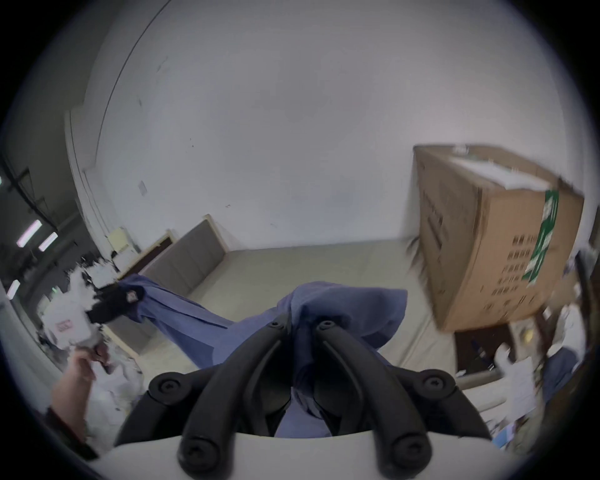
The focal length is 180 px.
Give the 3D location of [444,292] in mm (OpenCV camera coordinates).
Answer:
(473, 169, 439)

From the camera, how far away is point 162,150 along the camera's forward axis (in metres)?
1.161

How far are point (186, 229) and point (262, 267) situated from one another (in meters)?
1.123

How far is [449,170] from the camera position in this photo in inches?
13.50

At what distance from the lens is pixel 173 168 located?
1237mm

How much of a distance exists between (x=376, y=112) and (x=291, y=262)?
94.7cm

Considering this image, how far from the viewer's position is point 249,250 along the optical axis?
141.5cm

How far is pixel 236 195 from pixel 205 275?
67.3 cm

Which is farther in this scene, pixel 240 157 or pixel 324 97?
pixel 240 157

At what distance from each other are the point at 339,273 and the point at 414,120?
2.763 ft

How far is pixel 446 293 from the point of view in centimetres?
41.7

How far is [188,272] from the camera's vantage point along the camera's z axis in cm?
114.8

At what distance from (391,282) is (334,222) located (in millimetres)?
495

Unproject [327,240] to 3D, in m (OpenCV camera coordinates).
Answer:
(0.179, 0.003, 1.142)

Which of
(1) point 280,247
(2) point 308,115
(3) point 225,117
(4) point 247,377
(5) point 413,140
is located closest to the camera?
(4) point 247,377

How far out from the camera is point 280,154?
0.919 meters

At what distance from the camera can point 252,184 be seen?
1091 mm

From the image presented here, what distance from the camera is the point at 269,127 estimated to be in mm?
842

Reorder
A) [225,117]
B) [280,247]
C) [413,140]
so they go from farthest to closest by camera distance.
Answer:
[280,247] → [225,117] → [413,140]

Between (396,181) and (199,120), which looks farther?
(199,120)

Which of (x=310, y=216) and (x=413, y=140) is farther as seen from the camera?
(x=310, y=216)

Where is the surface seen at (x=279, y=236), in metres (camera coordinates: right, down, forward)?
(-0.144, -0.026, 1.261)

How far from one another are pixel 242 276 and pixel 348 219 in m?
0.768
